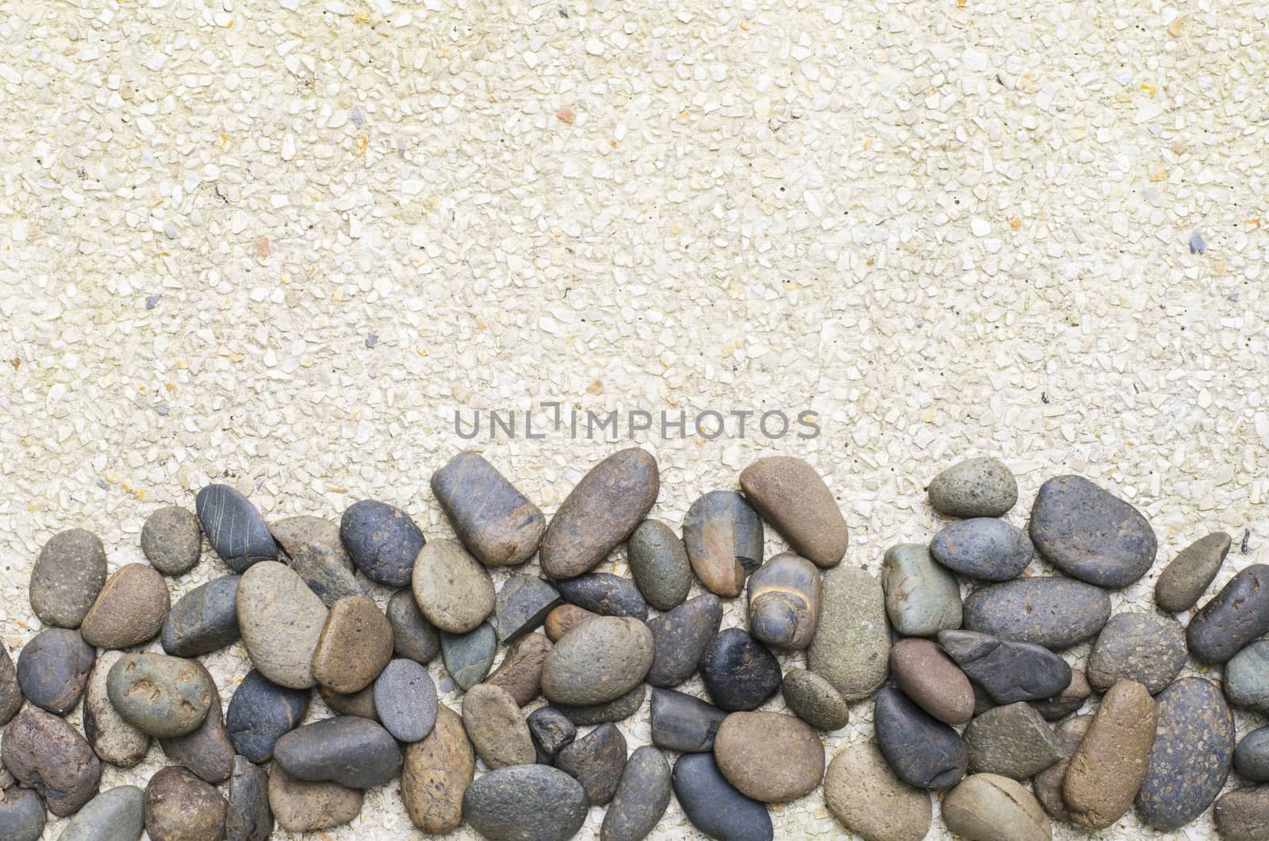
Estimate the distance between the camera and the pebble near (1038,610). A rough figure will do.
Answer: 48 cm
From this vantage point, how far off is the spot at (818,222)? A rough figure will do.
Answer: 51 cm
The spot at (848,232) is how far from the camera? A rough figure will do.
Answer: 51 cm
Depth to the flat oval stone near (1186,754), please. A rough figure will do.
Answer: 48 cm
